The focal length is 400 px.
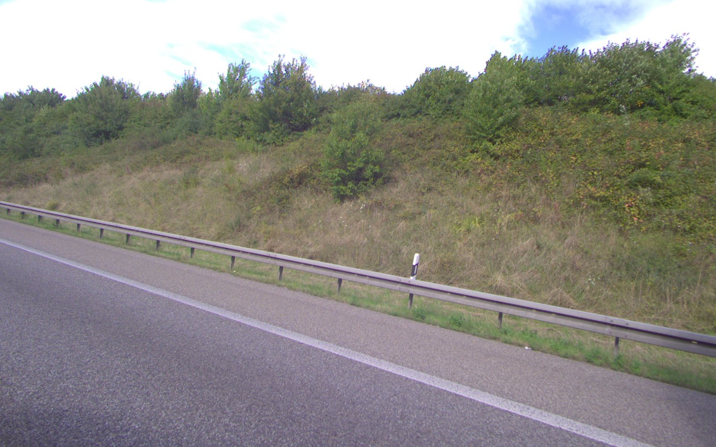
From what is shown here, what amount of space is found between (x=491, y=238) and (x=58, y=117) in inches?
2309

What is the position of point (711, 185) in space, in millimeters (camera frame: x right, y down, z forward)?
(11473, -1183, 12742)

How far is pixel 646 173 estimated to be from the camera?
1371cm

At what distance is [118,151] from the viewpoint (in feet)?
123

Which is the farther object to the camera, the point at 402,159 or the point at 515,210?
the point at 402,159

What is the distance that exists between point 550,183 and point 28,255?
16271 mm

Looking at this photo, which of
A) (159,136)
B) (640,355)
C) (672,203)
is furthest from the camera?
(159,136)

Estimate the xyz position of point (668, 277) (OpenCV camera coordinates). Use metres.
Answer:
(8.11, 1.34, 10.20)

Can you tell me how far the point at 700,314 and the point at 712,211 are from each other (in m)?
4.69

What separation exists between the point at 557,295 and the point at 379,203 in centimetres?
858

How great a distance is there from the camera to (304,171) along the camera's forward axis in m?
21.4

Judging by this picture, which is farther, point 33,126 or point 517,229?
point 33,126

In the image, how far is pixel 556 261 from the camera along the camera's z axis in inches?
463

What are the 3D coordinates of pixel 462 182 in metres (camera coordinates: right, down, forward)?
(4.87, -1.81, 18.47)

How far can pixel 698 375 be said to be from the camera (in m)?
7.25

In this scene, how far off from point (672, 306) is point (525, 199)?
6563 mm

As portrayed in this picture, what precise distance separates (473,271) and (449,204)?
5062 millimetres

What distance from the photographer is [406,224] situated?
50.7ft

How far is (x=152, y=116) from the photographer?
41275 millimetres

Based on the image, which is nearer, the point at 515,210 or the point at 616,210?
the point at 616,210

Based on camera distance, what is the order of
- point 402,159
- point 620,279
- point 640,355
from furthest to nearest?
point 402,159 > point 620,279 > point 640,355

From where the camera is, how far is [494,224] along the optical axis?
14.5 metres

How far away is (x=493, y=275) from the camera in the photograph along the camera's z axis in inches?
450
